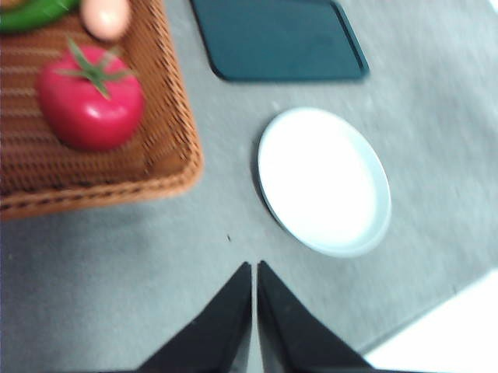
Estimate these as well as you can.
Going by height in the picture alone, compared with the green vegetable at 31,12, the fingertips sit lower.
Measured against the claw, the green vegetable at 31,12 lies left.
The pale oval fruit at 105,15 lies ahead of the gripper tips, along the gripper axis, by 10.5 inches.
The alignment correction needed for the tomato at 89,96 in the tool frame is 4.8 inches to the left and 1.6 inches up.
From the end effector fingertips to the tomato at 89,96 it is 8.1 inches.
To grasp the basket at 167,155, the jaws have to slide left.
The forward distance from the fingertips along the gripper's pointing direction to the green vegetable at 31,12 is 9.7 inches.
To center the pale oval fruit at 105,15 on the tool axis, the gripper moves 5.6 inches to the left and 4.1 inches up.
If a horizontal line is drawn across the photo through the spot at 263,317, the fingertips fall above it.
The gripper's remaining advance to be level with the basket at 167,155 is 7.9 inches.
